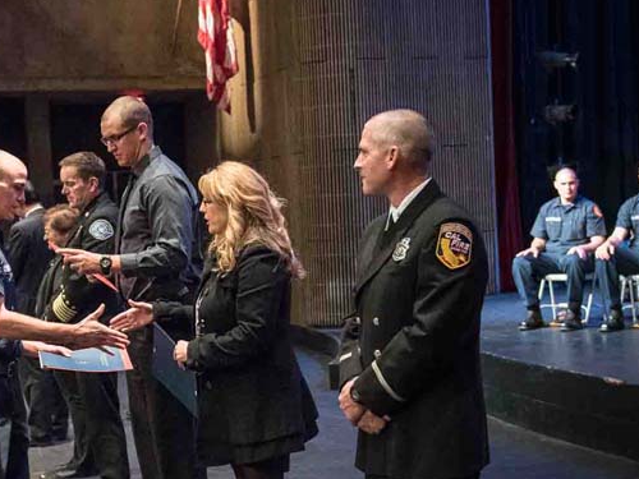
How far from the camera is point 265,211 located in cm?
387

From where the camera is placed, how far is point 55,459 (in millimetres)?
6584

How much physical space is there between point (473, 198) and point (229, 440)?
7102mm

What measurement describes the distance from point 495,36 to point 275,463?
8.51 m

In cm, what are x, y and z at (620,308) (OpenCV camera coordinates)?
(225, 52, 841)

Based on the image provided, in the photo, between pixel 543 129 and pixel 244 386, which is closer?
pixel 244 386

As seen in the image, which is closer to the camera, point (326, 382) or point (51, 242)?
point (51, 242)

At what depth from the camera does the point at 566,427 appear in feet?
21.3

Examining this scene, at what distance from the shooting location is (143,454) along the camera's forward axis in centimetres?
446

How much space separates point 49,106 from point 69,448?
6987 millimetres

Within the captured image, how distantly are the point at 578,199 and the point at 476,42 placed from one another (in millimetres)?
2275

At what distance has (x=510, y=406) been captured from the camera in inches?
279

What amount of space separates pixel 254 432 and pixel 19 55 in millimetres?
9339

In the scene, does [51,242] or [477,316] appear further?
[51,242]

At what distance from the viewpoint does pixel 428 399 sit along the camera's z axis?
319 centimetres

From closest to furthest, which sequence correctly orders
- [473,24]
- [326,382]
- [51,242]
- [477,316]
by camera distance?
[477,316]
[51,242]
[326,382]
[473,24]

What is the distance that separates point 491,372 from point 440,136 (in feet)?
11.8

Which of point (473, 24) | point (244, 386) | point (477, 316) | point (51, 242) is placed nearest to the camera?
point (477, 316)

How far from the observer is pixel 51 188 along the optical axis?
1299 centimetres

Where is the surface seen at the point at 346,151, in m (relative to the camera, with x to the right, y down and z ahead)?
(0.25, -0.80, 10.24)

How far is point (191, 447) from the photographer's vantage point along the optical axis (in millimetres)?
4359

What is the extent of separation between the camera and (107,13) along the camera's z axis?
12.4 meters

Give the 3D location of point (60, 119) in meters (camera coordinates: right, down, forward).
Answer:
(-3.02, -1.40, 13.35)
